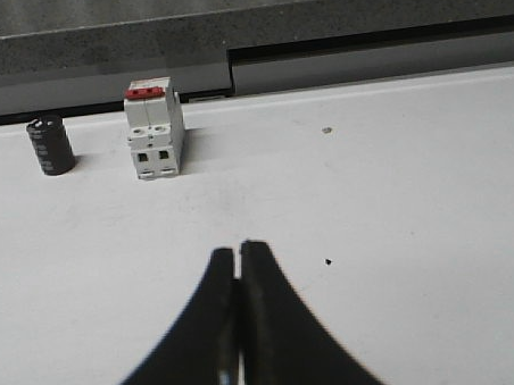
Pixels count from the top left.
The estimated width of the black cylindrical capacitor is 1 inch.
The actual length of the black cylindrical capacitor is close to 2 inches.
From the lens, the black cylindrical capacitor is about 19 inches away.
